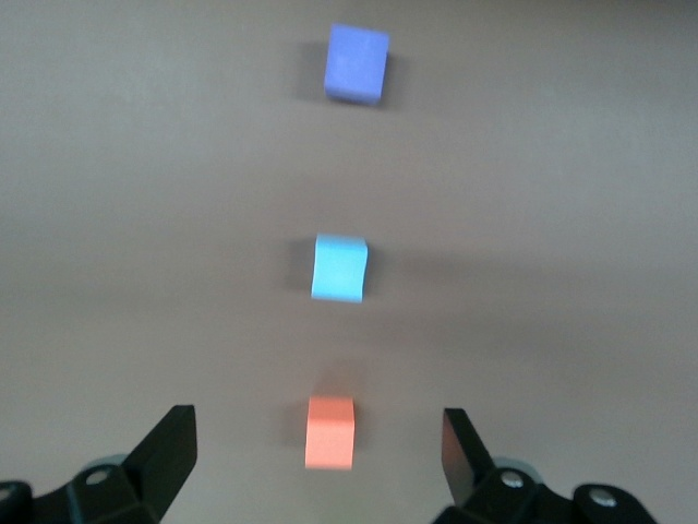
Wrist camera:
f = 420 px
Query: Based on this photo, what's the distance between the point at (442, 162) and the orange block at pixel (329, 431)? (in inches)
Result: about 14.3 in
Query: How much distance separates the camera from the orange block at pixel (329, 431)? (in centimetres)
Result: about 53.4 cm
